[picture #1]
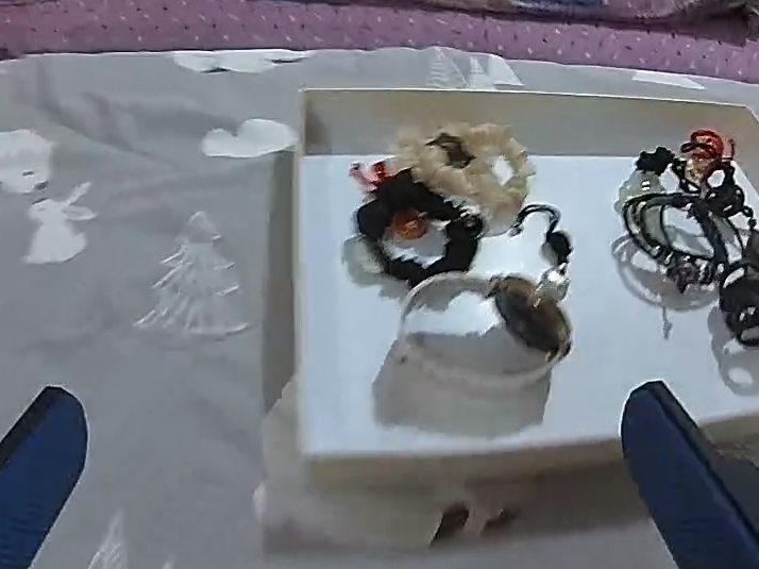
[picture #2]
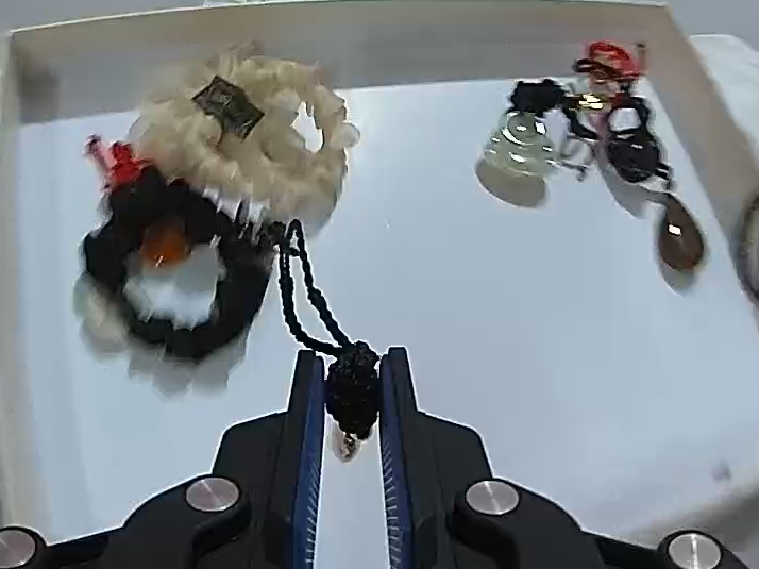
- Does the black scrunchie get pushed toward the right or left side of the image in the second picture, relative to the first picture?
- left
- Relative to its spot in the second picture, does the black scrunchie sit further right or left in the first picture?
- right
